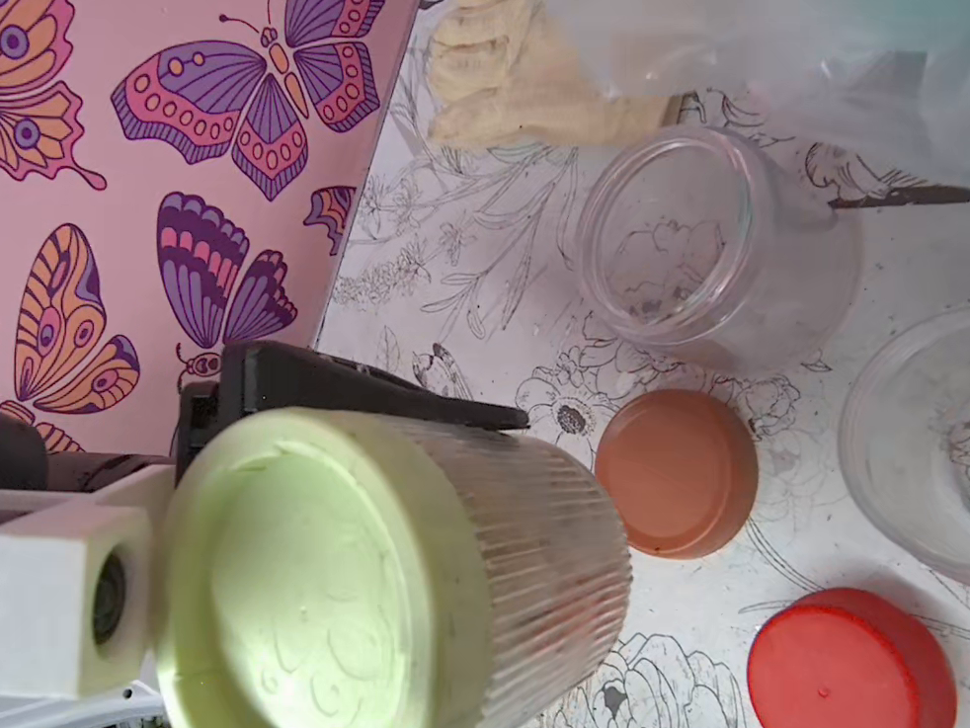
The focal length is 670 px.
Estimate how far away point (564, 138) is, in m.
0.43
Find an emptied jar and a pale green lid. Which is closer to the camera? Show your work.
Emptied jar: pixel (719, 259), depth ~ 24.8 cm
Pale green lid: pixel (324, 650), depth ~ 12.7 cm
Depths: 12.7 < 24.8
Closer to the camera: pale green lid
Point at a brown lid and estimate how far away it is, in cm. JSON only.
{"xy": [673, 452], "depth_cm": 34.2}
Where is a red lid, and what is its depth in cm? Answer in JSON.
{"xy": [850, 679], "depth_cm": 26.2}
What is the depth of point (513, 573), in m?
0.13
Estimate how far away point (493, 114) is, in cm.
48.4
